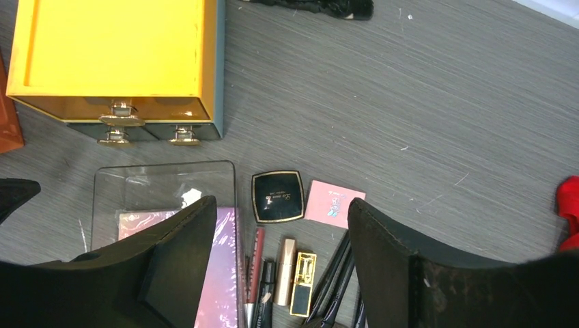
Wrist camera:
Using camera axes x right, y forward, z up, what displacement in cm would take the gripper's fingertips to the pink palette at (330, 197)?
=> (6.2, 23.9, -2.1)
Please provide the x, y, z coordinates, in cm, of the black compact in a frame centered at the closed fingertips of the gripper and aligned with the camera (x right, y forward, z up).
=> (-0.9, 22.8, -0.4)
